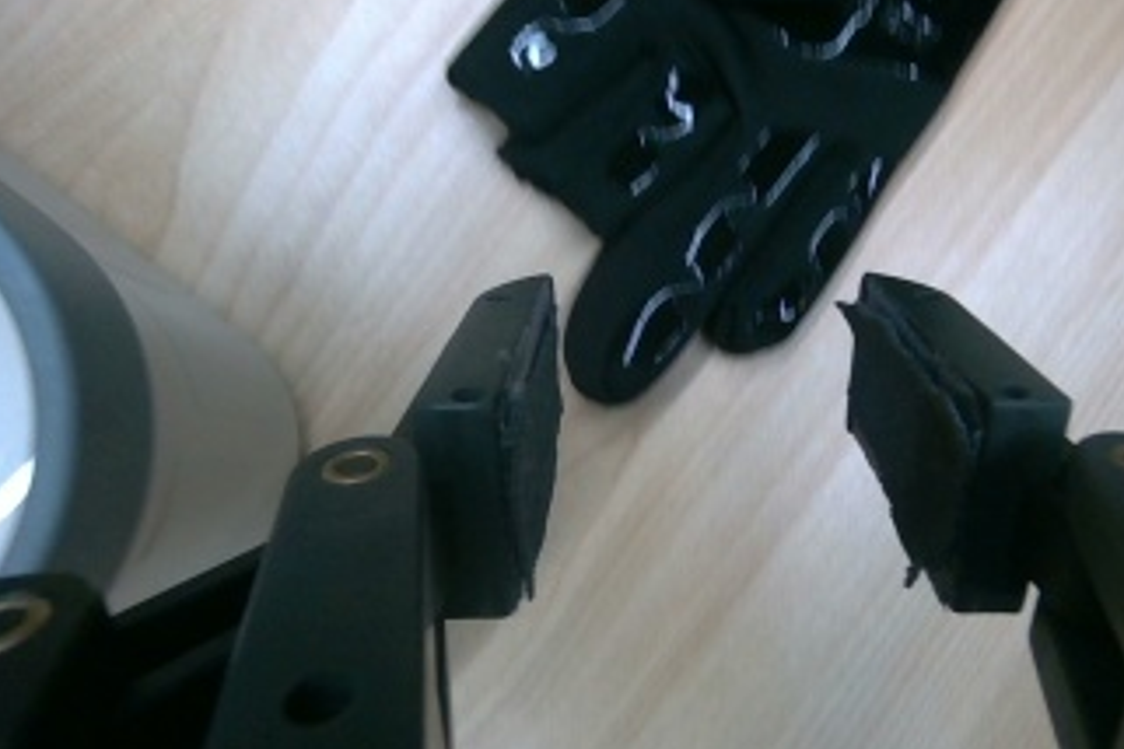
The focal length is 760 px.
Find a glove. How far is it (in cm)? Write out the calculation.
Pixel: (712, 68)
Edge pixels: (543, 189), (994, 5)
Size in the image = sqrt((994 - 543)^2 + (189 - 5)^2) = 487 px
True size: about 11.8 cm
Depth = focal length * true size / size in the image = 760 * 11.8 / 487 = 18.4 cm
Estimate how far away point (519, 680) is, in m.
0.167
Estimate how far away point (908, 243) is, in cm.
18.5
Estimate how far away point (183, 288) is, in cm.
16.6
